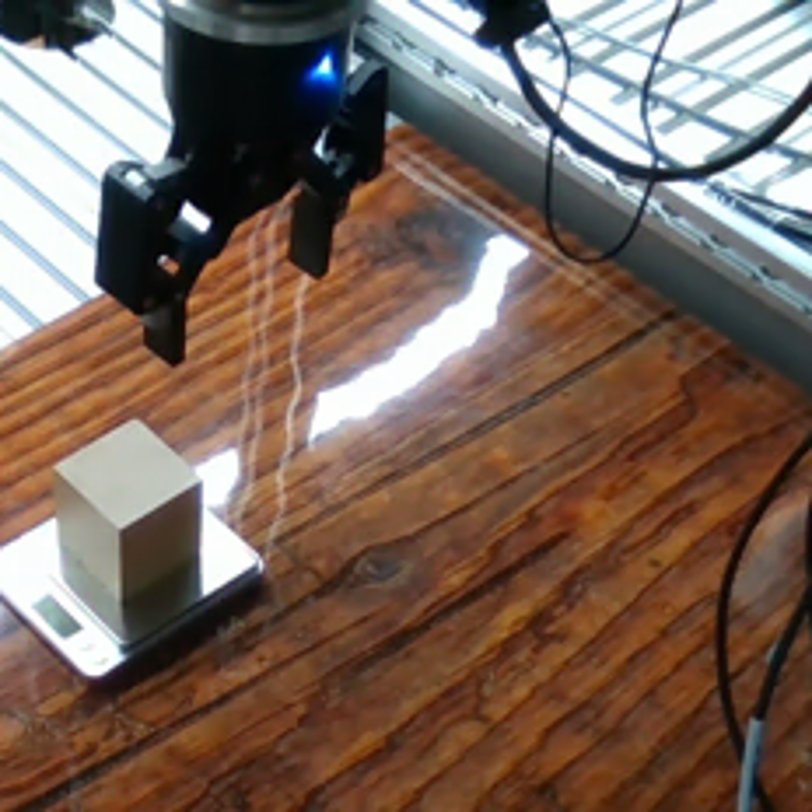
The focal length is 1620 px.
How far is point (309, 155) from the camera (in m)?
0.674
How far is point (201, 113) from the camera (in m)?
0.629
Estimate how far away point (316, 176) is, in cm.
69.0
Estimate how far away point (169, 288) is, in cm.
67.8
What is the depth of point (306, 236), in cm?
74.8
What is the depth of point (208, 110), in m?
0.625
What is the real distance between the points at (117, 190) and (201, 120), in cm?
4.3
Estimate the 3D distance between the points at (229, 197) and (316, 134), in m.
0.055
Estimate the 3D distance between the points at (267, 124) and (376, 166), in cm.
11.3
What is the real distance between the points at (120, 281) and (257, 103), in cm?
9.4
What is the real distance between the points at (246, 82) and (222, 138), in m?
0.034
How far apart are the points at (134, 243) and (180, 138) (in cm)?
4.5
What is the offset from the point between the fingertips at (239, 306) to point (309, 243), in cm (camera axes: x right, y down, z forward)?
3.3, -3.1, 0.7
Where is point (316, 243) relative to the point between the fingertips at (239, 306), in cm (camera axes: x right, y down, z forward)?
3.5, -3.0, 0.3
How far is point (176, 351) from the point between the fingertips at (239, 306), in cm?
4.8
